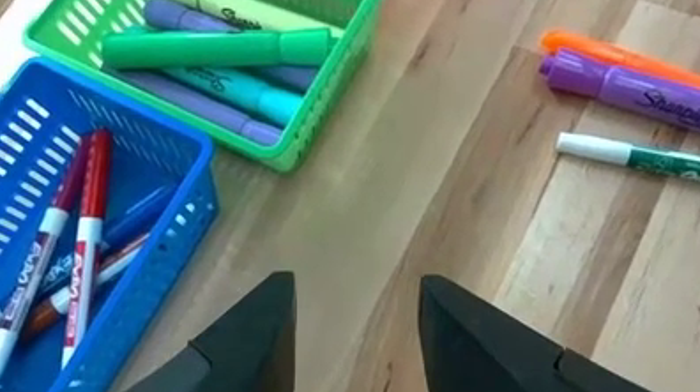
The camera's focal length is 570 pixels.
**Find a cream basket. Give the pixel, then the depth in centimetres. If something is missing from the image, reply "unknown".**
unknown

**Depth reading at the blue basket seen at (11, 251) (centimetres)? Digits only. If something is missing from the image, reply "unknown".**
27.9

